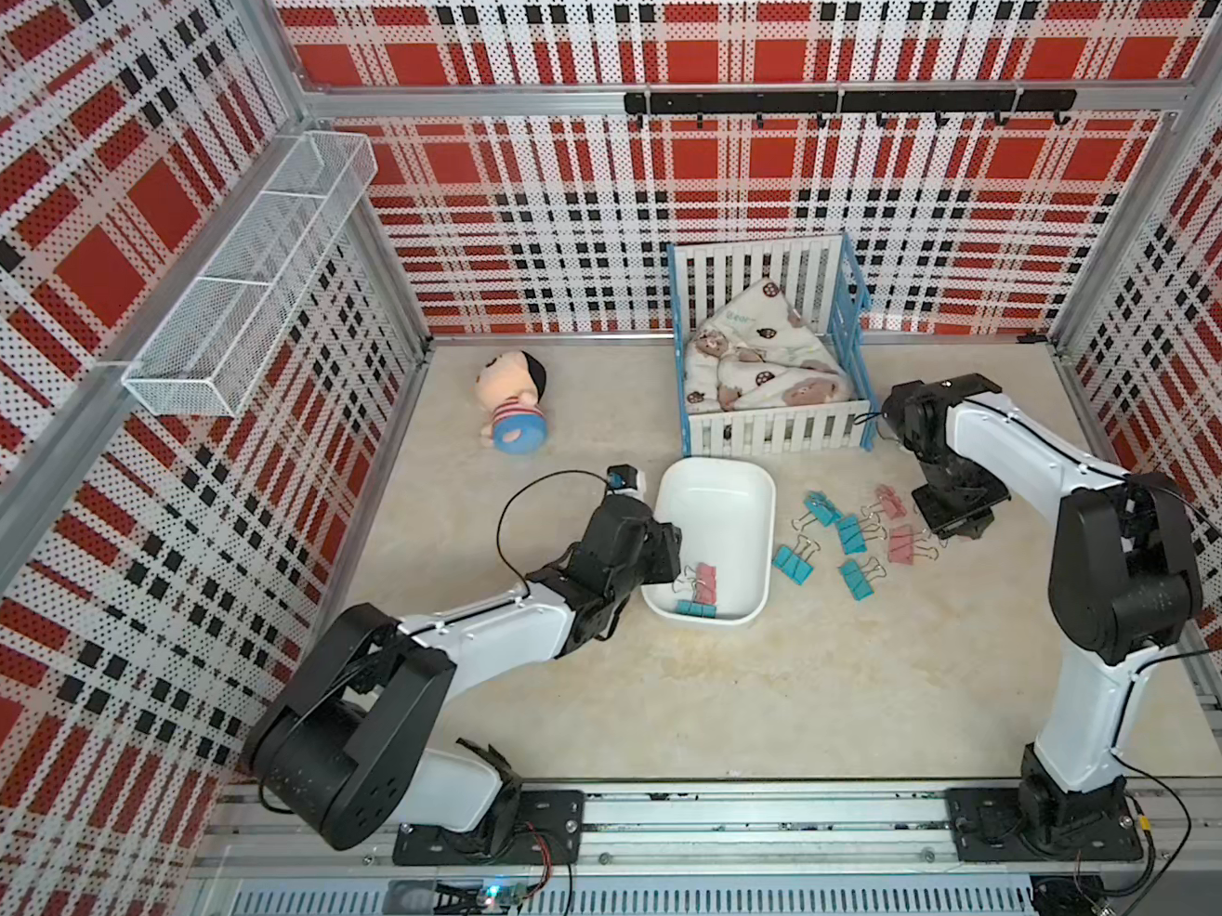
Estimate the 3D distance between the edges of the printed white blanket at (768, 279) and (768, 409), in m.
0.227
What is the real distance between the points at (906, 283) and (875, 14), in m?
0.482
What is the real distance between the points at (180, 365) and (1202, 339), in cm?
123.1
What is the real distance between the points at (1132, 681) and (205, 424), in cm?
95.6
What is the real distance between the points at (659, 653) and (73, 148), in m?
0.791
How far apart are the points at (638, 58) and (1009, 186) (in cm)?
58.8
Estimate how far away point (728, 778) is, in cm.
78.5
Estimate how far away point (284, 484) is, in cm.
90.1
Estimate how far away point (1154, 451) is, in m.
1.035
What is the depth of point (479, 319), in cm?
126.6
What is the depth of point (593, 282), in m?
1.211
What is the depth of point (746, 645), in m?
0.881
